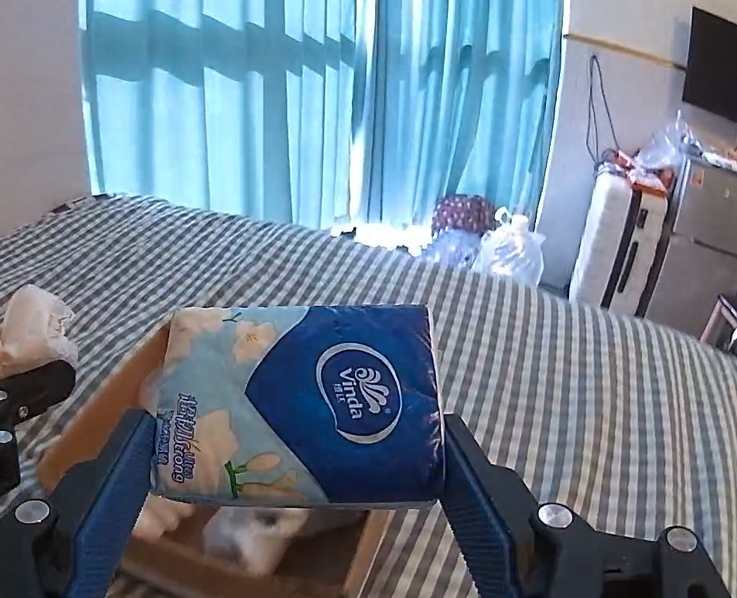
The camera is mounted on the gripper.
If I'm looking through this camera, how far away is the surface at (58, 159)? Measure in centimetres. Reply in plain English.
From where the picture was taken, the surface at (58, 159) is about 73.8 centimetres away.
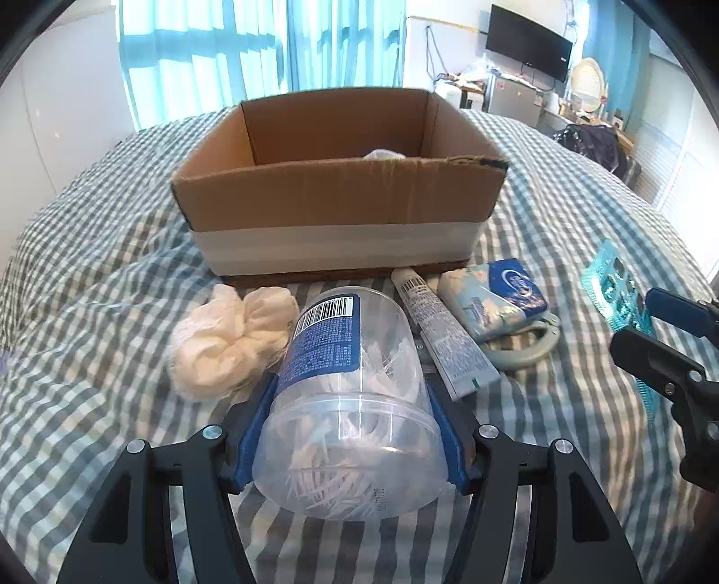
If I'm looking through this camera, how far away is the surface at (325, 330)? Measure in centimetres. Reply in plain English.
From where the picture was taken, the surface at (325, 330) is about 9.8 centimetres away.
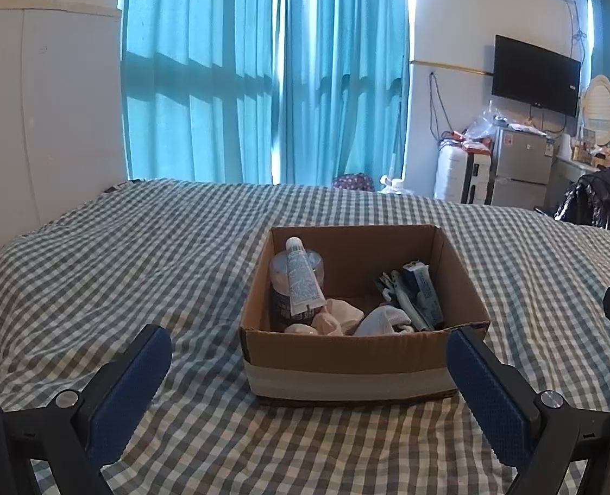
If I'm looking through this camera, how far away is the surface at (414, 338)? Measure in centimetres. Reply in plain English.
From where the picture was taken, the surface at (414, 338) is about 25.2 centimetres away.
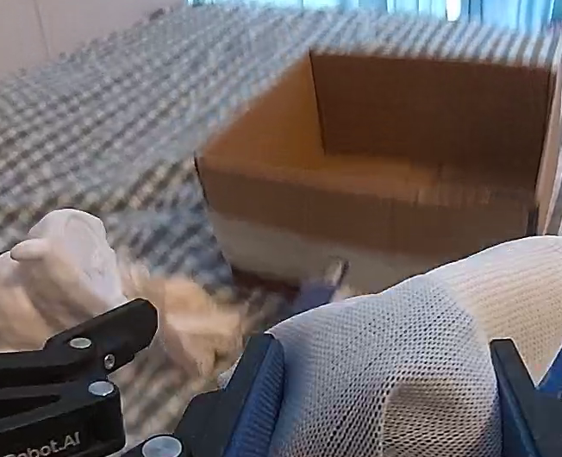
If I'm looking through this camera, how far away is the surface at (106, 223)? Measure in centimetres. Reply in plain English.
From where the picture was taken, the surface at (106, 223) is about 46.2 centimetres away.
